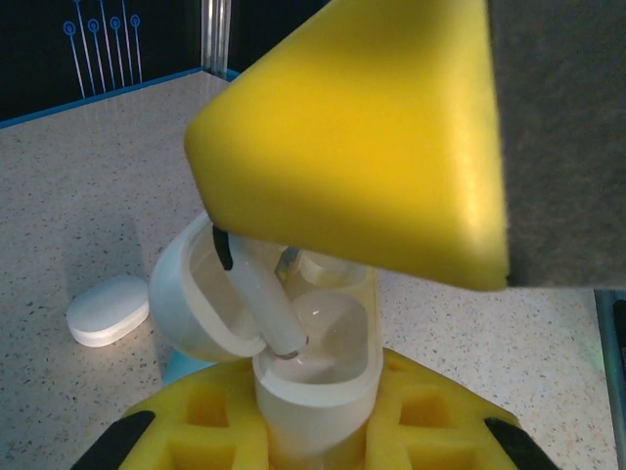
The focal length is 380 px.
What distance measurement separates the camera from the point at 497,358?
13.51 inches

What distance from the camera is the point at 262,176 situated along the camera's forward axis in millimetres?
44

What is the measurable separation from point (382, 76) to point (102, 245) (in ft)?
1.238

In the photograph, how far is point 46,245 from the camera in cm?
33.8

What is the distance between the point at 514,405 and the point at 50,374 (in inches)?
13.84

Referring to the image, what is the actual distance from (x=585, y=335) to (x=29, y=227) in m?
0.555

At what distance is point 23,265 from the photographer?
1.038ft

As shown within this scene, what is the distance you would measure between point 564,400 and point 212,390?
1.196ft

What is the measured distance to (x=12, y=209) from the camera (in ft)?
1.186

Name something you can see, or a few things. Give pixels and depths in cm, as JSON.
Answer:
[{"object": "open white charging case", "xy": [323, 387], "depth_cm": 5.6}, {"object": "small white plastic earbud", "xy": [259, 295], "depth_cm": 5.9}]

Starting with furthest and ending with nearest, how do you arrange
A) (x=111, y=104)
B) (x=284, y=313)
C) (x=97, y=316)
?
(x=111, y=104) → (x=97, y=316) → (x=284, y=313)

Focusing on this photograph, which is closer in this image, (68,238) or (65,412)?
(65,412)

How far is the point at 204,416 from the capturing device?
0.223 ft

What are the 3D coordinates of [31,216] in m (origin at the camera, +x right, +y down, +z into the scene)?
(-0.268, -0.017, 0.359)

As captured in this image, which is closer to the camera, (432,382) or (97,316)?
(432,382)

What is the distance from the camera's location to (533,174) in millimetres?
35

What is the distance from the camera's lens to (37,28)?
1.573 feet

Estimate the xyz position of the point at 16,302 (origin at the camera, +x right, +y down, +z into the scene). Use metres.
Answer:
(-0.229, 0.052, 0.291)
